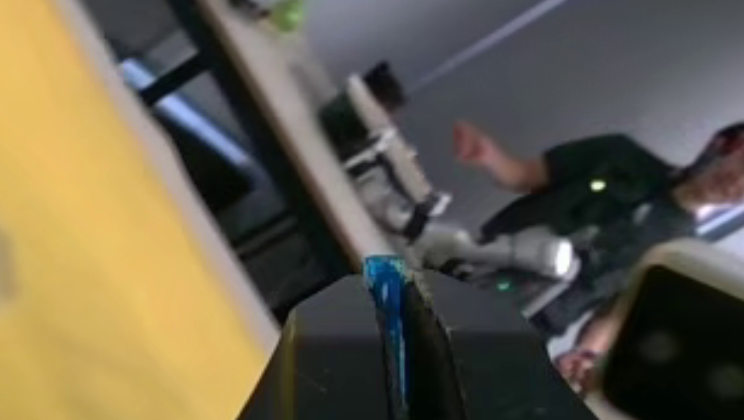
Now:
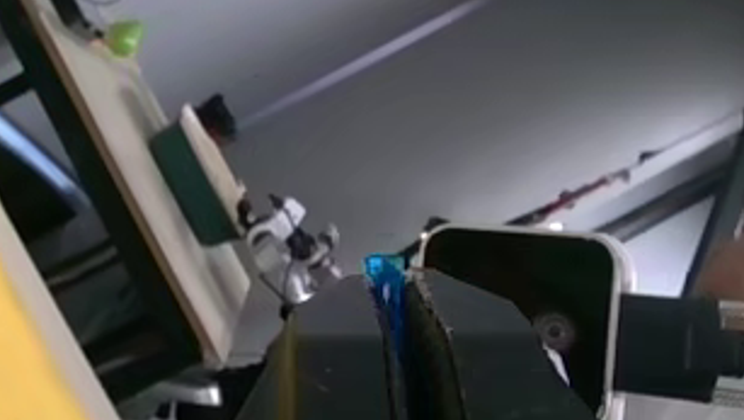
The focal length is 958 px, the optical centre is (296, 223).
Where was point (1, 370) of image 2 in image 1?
[200, 329]
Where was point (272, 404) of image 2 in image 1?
on the gripper
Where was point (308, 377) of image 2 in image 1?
on the gripper
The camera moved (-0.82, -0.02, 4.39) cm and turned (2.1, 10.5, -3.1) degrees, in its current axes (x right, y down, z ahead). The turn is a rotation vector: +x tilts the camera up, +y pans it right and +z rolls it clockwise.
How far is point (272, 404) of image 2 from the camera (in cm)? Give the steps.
Match in image 1: it moves with the camera, so can't triangulate
Depth by eye ≈ 7.2 cm
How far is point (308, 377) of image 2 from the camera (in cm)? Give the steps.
Match in image 1: it moves with the camera, so can't triangulate
Depth by eye ≈ 7.2 cm
